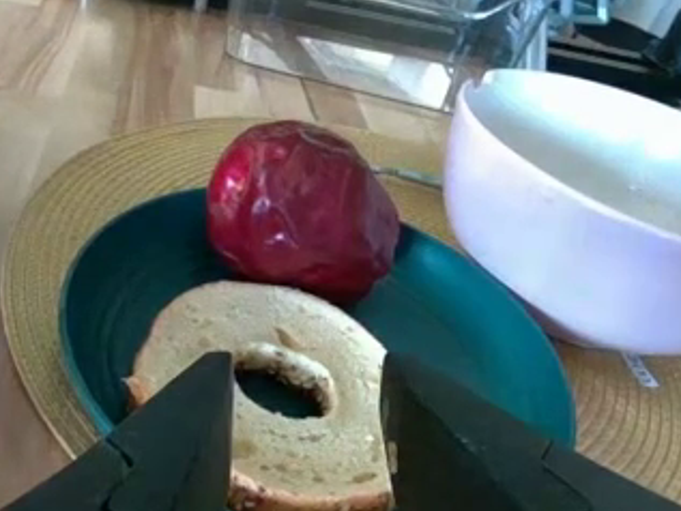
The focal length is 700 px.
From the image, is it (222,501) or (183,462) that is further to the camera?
(222,501)

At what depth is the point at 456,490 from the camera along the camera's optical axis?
8.0cm

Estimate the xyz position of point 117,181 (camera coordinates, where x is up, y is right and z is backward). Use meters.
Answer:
(0.041, -0.123, -0.371)

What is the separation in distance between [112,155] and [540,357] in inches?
10.01

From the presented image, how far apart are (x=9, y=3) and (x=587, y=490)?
24.24 inches

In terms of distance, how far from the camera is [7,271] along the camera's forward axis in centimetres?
28.9

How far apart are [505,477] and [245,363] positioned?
0.20 metres

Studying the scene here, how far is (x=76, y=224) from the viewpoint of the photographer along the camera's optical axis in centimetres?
33.0

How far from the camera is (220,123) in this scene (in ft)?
1.53

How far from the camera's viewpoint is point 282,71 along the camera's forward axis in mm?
583

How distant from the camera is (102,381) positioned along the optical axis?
239mm

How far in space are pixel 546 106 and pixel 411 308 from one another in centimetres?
16.4

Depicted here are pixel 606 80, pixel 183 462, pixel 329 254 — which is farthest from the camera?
pixel 606 80

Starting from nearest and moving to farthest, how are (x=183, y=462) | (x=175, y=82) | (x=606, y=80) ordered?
(x=183, y=462) → (x=175, y=82) → (x=606, y=80)

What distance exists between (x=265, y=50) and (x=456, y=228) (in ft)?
1.01

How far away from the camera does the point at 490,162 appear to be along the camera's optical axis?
317 mm

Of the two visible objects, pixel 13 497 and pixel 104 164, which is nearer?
pixel 13 497

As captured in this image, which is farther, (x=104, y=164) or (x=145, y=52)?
(x=145, y=52)

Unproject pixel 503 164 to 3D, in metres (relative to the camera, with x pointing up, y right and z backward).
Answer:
(0.039, 0.068, -0.308)

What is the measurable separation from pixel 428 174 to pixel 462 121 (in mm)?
136

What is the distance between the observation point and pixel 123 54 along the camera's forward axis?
1.725 ft

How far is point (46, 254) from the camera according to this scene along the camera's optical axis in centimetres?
30.6

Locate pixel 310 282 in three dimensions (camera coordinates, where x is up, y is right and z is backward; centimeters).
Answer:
(-1.1, -1.4, -29.7)
